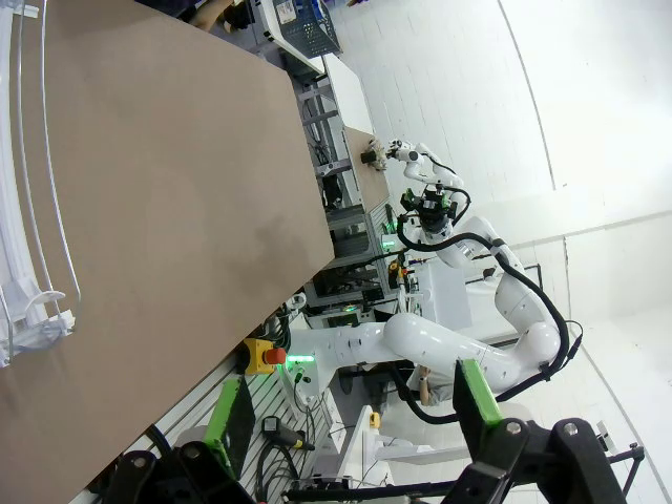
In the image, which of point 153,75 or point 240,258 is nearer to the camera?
point 153,75

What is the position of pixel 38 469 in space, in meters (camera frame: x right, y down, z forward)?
(-0.279, 0.198, 0.235)

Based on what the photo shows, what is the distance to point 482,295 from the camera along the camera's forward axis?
3.75m

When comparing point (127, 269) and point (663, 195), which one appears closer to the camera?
point (127, 269)

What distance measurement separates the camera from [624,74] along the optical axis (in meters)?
2.92

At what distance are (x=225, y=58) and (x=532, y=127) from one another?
12.035 feet

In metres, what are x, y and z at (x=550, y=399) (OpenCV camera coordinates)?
(1.948, 1.285, 2.934)

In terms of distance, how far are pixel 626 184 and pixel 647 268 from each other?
964mm

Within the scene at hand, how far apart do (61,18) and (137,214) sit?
28.8cm

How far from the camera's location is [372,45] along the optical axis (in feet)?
12.33

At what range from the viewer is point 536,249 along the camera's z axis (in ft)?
12.04

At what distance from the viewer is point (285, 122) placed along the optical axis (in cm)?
96.8

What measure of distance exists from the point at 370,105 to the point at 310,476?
3.74 m

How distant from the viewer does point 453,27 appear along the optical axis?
3454mm

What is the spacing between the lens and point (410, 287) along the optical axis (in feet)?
9.95

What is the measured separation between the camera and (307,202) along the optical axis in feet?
3.38

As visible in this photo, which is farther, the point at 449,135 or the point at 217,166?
the point at 449,135

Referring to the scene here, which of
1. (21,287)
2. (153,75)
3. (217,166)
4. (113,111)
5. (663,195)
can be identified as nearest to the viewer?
(21,287)

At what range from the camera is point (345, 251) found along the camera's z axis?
2.93m

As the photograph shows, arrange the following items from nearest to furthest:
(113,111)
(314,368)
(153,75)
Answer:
1. (113,111)
2. (153,75)
3. (314,368)

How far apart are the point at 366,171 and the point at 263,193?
198.4 centimetres

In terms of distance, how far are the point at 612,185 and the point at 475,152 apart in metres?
1.57

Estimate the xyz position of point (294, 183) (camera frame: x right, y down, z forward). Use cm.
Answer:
(-10.9, -19.4, 96.8)
